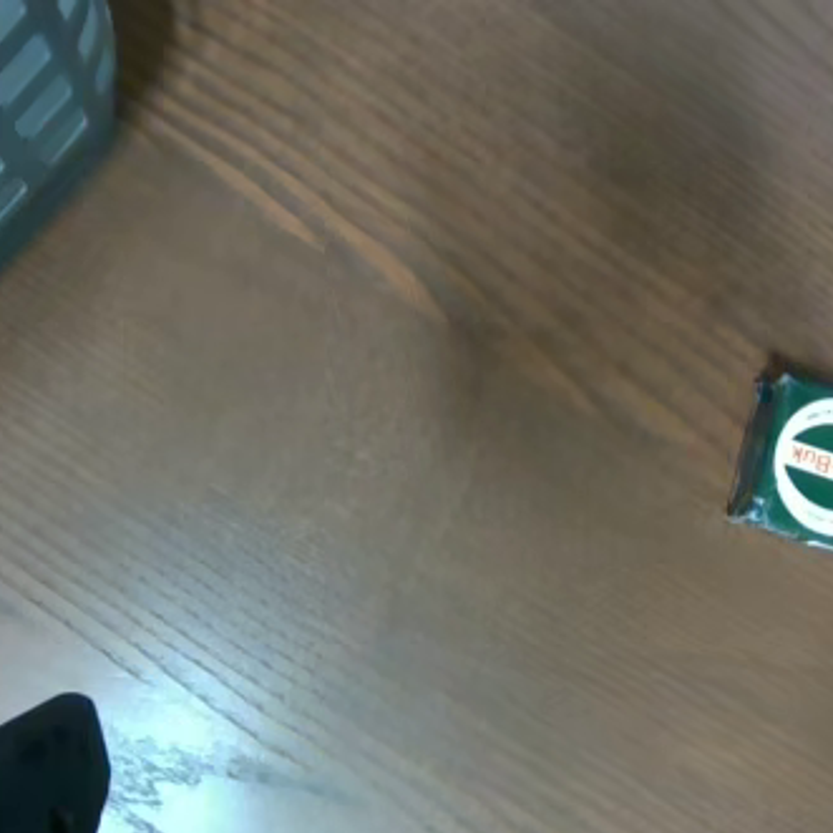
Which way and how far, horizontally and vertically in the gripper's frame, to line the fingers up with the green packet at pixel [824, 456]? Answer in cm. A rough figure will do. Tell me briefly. Go 13 cm right and 7 cm down.
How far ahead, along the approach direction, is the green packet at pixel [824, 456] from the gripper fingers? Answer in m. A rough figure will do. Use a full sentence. In the gripper's forward direction, the gap from the tips to the green packet at pixel [824, 456] measures 0.23 m.
